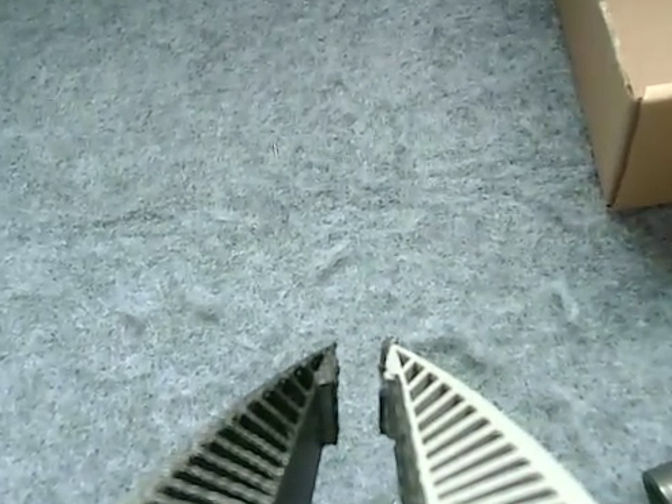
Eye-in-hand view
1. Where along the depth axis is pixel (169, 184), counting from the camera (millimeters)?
232
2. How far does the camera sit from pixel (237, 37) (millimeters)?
255
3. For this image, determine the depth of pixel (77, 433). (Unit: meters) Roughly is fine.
0.20
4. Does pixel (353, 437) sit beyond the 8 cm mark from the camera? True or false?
true
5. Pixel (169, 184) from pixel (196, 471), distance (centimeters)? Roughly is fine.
16
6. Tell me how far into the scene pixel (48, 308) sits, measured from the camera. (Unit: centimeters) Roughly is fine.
22
